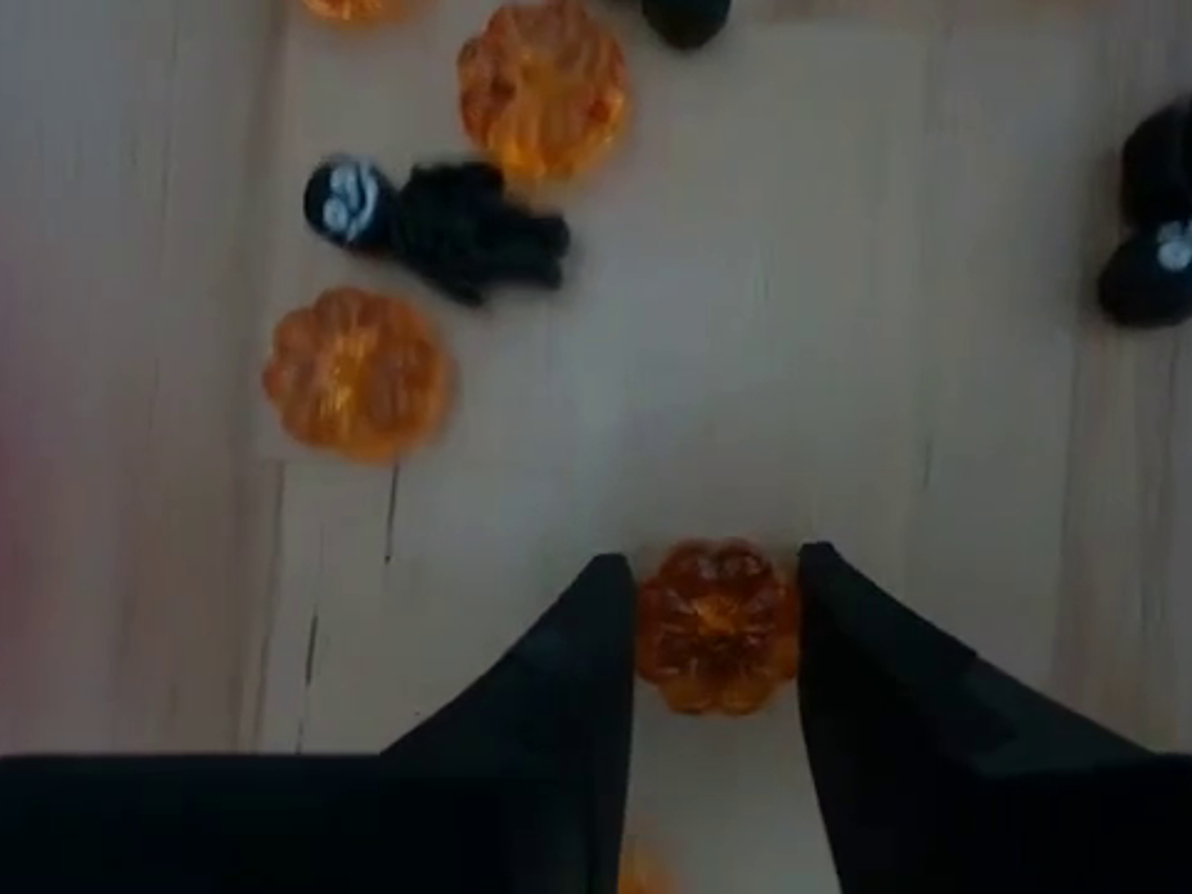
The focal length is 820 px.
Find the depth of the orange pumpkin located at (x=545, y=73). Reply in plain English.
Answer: It's roughly 10.9 centimetres from the lens.
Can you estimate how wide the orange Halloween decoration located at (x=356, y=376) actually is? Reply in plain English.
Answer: About 2.4 centimetres across.
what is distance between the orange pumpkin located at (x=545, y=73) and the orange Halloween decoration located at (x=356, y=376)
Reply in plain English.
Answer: It's about 4.8 centimetres.
